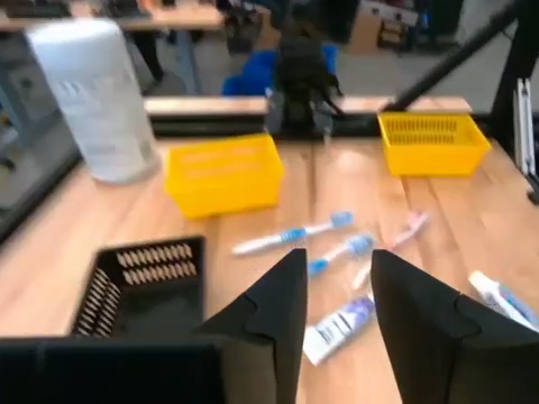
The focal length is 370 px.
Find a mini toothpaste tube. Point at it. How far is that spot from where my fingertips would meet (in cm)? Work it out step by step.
Where the fingertips would meet: pixel (342, 268), depth: about 11.0 cm
Mini toothpaste tube: pixel (336, 329), depth: about 34.6 cm
Forward = object depth - fingertip depth = 34.6 - 11.0 = 23.6 cm
Right of the fingertips: about 1.6 cm
Down from the fingertips: about 9.9 cm
Distance = sqrt(forward^2 + right^2 + down^2) = sqrt(23.6^2 + 1.6^2 + 9.9^2) = 25.6 cm
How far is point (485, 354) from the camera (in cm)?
5.0
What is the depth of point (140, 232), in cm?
47.0
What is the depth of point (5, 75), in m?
2.36
